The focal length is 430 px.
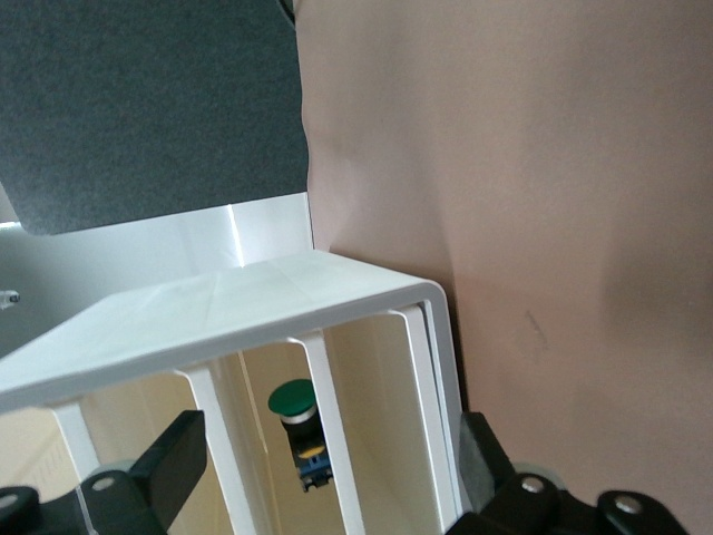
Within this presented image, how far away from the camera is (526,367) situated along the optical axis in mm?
216

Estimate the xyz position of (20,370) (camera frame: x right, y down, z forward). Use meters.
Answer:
(-0.190, 0.055, 0.240)

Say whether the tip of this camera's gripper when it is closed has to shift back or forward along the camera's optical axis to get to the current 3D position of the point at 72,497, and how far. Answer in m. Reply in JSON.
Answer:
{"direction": "back", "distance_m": 0.063}

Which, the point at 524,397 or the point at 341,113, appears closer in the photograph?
the point at 524,397

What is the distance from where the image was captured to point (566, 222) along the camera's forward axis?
16.9 centimetres

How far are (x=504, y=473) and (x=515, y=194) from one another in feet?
0.411

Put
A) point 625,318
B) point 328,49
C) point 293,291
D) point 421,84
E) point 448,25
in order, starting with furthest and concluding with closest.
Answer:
point 328,49, point 293,291, point 421,84, point 448,25, point 625,318

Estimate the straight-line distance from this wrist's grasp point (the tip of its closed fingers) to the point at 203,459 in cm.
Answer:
4.7

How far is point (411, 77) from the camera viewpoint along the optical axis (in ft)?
0.883

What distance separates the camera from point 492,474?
11.5cm

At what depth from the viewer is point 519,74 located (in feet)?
0.581

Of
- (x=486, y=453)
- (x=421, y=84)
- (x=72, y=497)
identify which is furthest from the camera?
(x=421, y=84)

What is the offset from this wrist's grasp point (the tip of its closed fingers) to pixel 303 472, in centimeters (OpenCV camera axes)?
(-3.1, 8.4, 15.0)

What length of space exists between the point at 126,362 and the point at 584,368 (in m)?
0.217

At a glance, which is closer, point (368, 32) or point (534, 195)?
point (534, 195)

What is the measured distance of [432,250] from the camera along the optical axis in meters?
0.291

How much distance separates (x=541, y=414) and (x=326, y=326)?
0.121 metres

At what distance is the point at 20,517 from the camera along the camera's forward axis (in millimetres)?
93

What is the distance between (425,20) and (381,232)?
0.589 ft

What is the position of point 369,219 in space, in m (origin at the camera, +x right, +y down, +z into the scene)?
(0.009, -0.050, 0.408)

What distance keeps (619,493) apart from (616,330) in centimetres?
7.3

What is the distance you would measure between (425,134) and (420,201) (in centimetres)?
4.6

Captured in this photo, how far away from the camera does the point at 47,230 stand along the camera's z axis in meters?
2.354

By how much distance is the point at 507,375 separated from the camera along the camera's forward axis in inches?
9.20

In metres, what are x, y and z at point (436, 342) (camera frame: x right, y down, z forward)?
(0.048, 0.045, 0.274)

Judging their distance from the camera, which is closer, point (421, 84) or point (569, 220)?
point (569, 220)

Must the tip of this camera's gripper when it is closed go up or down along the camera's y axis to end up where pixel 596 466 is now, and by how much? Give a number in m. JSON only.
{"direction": "down", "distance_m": 0.020}
